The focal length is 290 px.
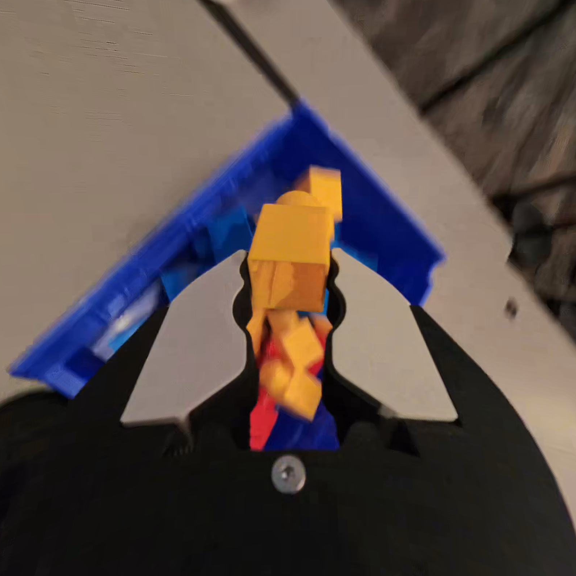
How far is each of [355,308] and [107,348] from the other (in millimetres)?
259

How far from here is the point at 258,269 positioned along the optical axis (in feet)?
0.38

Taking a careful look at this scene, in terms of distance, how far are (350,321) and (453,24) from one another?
2.38 metres

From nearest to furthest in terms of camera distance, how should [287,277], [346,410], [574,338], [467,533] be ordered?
[467,533] < [346,410] < [287,277] < [574,338]

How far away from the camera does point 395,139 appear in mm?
415

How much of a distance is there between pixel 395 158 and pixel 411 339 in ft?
1.34

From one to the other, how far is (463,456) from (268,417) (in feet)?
0.82

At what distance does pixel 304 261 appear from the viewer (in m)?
0.11

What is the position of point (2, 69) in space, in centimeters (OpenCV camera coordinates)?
(-25.1, -19.3, 25.0)

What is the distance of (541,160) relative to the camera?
1807mm

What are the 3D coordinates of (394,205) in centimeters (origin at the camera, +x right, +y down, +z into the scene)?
(10.4, -8.1, 27.7)

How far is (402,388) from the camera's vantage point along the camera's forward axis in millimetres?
70

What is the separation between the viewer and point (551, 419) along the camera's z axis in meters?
0.55

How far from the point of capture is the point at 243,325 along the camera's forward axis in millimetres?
107

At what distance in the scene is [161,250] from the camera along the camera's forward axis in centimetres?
21.9

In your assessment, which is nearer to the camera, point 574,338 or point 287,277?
point 287,277

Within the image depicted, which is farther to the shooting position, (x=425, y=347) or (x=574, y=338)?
(x=574, y=338)

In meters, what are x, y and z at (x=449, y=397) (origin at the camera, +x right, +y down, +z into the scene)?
(0.037, 0.025, 0.068)

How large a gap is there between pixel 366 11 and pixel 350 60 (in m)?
1.47

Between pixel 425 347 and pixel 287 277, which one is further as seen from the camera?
pixel 287 277

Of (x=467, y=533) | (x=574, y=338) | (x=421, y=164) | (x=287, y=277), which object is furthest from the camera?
(x=574, y=338)

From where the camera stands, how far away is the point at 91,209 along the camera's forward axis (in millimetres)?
271

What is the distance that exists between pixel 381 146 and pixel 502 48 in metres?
0.49
